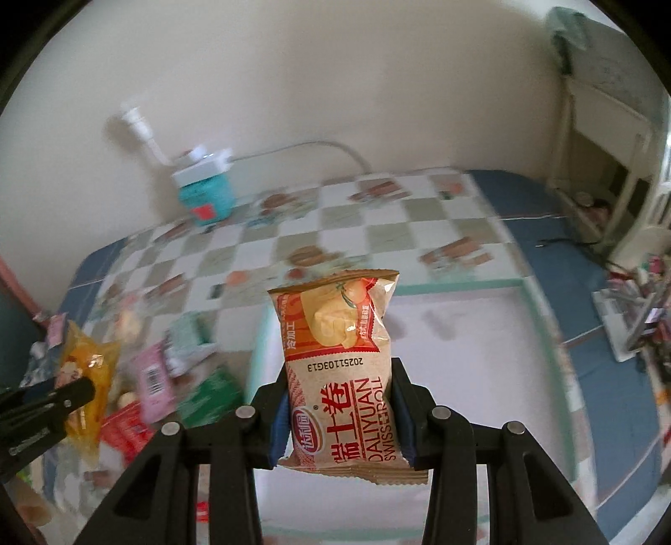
> Depth comparison between the spot at pixel <490, 212> and the spot at pixel <267, 438>: which is farther?
The spot at pixel <490, 212>.
> Who is nearer to the camera, the spot at pixel <306, 449> or the spot at pixel <492, 391>?
The spot at pixel <306, 449>.
> nearer the camera? the spot at pixel <312, 492> or the spot at pixel <310, 81>
The spot at pixel <312, 492>.
> More than 0.3 meters between the camera and the spot at pixel <224, 266>?
Yes.
